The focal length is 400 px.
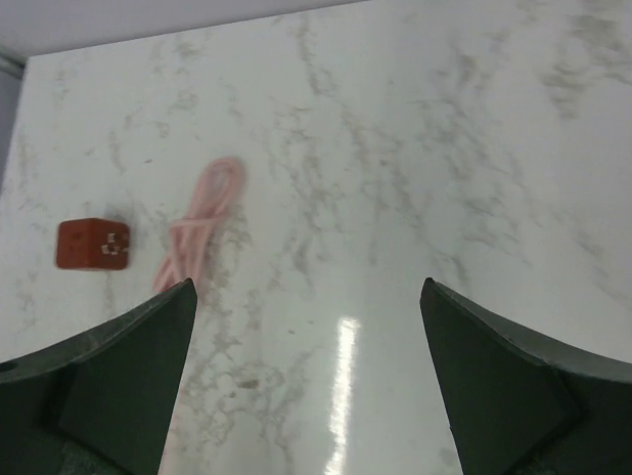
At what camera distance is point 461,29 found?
0.371 meters

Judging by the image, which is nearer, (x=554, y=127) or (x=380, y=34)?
(x=554, y=127)

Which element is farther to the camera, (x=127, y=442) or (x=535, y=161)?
(x=535, y=161)

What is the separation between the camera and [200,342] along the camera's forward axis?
42.8cm

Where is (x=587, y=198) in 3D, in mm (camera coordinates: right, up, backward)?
(215, 31, -315)

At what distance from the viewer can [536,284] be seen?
0.320 m

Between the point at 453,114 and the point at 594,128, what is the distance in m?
0.111

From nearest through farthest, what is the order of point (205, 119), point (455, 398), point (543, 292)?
point (455, 398)
point (543, 292)
point (205, 119)

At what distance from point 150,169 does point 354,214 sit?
27.0 cm

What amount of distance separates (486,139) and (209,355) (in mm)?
344

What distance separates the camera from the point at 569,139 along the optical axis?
0.326 meters

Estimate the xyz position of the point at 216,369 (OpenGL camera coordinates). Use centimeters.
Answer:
(-10.4, -13.7, -41.6)

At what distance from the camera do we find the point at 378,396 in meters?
0.352

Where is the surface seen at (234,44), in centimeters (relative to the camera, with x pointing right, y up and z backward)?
(-9.6, 22.8, -46.8)

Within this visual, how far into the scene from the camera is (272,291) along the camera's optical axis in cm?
40.5

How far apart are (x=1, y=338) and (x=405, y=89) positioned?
0.621m

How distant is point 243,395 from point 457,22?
1.368 ft

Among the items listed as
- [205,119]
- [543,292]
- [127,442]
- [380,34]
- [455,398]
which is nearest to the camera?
[127,442]

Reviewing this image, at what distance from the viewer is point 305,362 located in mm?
382

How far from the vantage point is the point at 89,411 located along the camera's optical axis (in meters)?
0.079

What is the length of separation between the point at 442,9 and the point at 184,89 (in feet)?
0.999

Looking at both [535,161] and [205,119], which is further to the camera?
[205,119]

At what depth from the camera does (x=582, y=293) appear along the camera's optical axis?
307 mm
